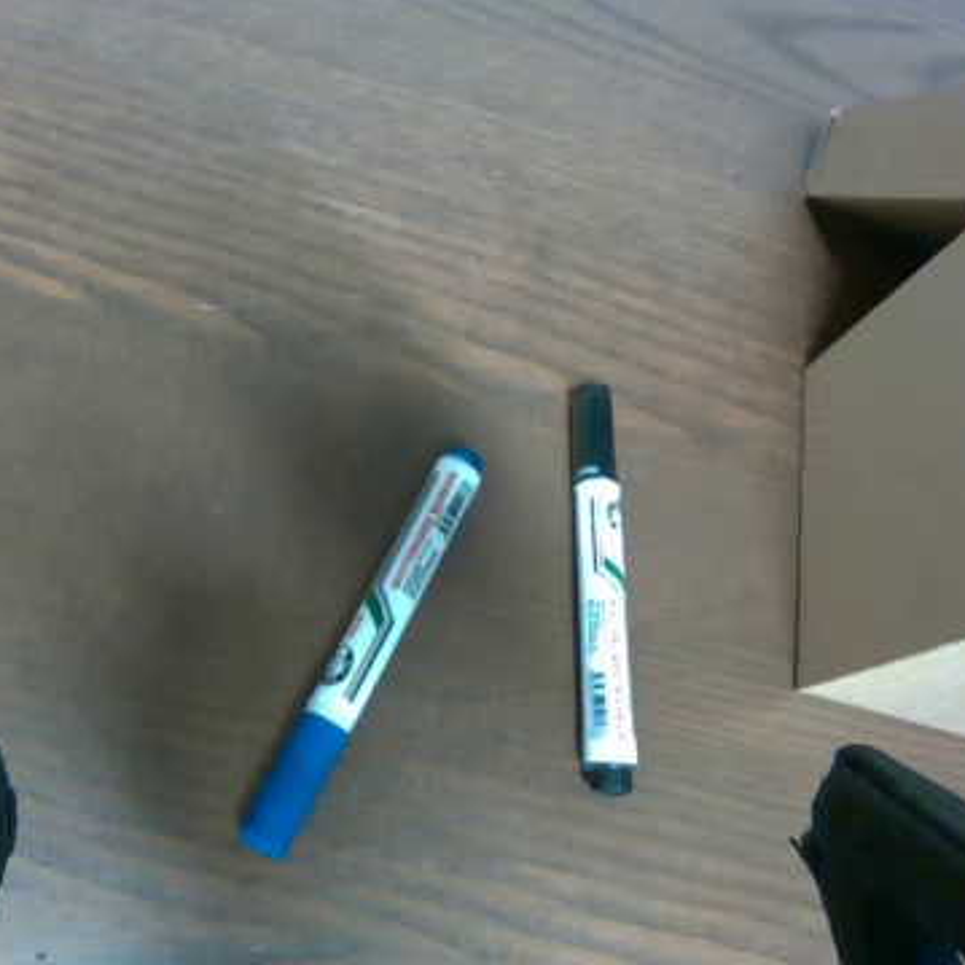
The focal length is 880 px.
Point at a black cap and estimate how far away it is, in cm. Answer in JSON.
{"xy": [590, 399], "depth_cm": 31.5}
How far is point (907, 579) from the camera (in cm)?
25.7
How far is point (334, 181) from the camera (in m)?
0.346
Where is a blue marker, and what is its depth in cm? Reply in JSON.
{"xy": [313, 748], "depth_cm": 24.6}
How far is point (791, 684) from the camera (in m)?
0.297
